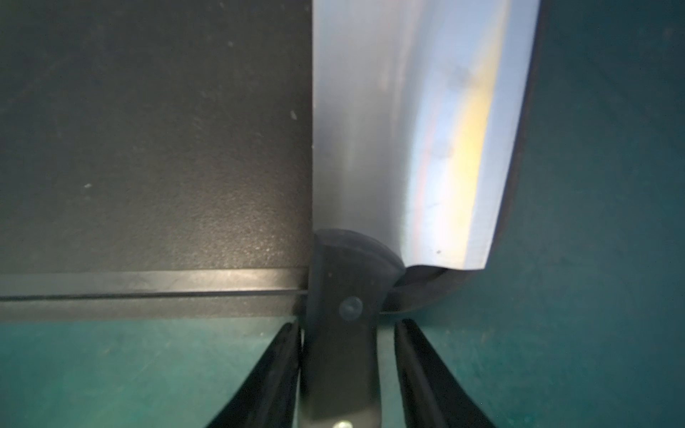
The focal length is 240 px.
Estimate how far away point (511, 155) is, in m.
0.084
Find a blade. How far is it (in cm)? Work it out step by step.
Pixel: (422, 66)
Opposite edges: (313, 134), (515, 134)
Apparent size = 515 - 313 = 202 px
Actual size: about 6.8 cm
Distance = focal length * actual size / apparent size = 240 * 6.8 / 202 = 8.1 cm
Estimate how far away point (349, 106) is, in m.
0.078
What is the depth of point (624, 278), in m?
0.099
